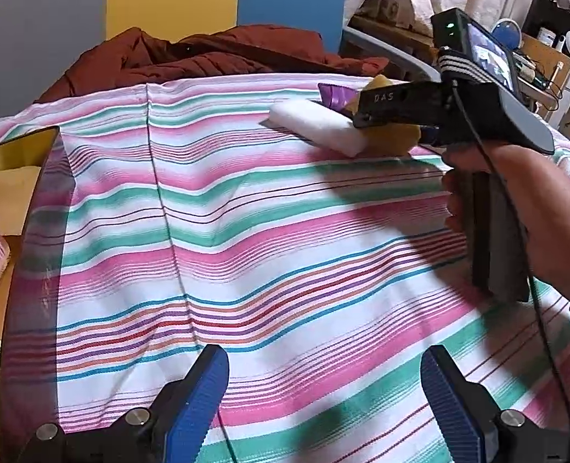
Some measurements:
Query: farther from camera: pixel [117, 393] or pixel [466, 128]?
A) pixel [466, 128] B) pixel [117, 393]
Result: A) pixel [466, 128]
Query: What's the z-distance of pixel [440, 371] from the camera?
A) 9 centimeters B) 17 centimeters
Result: A) 9 centimeters
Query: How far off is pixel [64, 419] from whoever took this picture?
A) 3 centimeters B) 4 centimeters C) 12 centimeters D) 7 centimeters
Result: C) 12 centimeters
